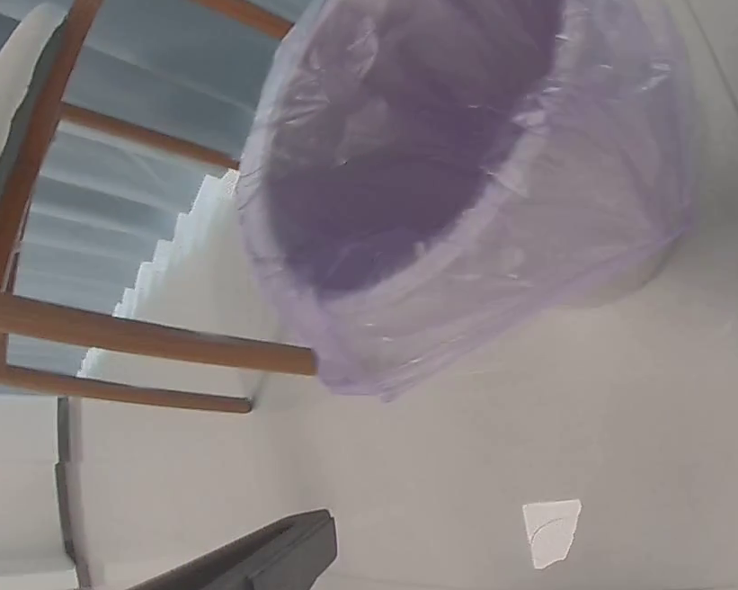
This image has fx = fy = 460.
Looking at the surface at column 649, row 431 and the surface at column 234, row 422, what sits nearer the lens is the surface at column 649, row 431.
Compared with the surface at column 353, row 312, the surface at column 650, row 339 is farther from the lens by 0.100 metres.
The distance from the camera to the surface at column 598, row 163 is 0.154 metres.
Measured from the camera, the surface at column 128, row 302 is 1.580 metres away.
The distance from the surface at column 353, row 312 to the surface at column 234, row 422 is 0.746 metres.
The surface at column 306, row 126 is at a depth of 0.309 metres.
